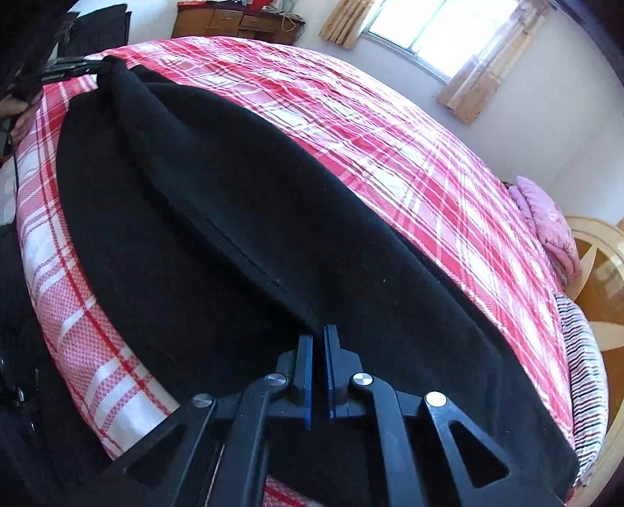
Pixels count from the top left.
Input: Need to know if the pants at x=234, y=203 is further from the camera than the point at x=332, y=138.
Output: no
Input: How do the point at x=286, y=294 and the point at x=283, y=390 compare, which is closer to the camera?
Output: point at x=283, y=390
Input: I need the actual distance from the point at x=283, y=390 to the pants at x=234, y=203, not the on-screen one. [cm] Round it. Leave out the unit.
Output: 12
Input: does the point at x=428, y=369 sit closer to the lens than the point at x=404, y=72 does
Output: yes
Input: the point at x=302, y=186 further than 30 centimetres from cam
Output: no
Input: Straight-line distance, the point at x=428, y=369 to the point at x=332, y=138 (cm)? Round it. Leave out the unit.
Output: 28
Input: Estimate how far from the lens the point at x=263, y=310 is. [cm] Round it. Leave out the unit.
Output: 13
